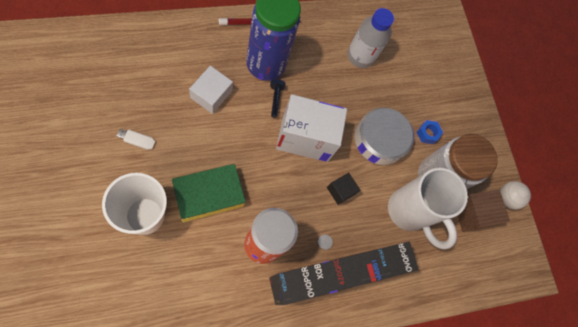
> depth from camera for the can seen at x=270, y=235
Roughly is fine.
~50 centimetres
> how far away is the cup seen at x=135, y=203 from the camera in this shot
Roughly is fine.
~61 centimetres
> Estimate the true distance between the box seen at x=343, y=273 and the ball seen at x=515, y=195. Roughly is fine.
~31 centimetres
